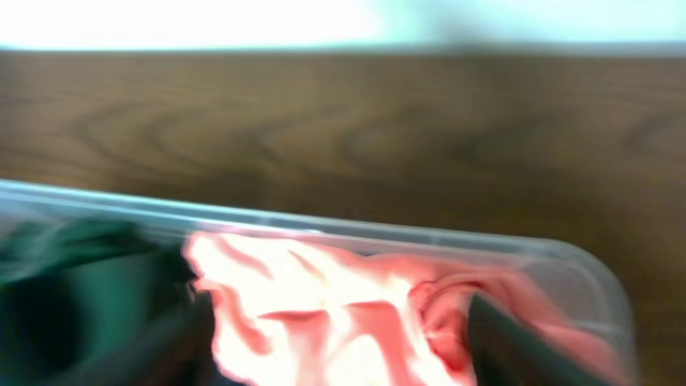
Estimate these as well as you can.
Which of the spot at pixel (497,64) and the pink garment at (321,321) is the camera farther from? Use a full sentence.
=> As for the spot at pixel (497,64) and the pink garment at (321,321), the farther away is the spot at pixel (497,64).
